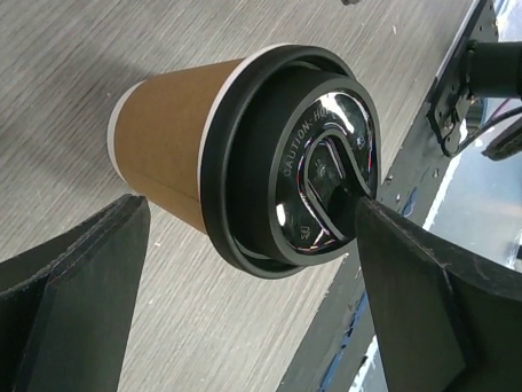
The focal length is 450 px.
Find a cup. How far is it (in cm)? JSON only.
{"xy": [255, 148], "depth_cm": 14.1}
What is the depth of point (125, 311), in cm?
12.3
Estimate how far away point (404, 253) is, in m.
0.101
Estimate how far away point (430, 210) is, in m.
0.505
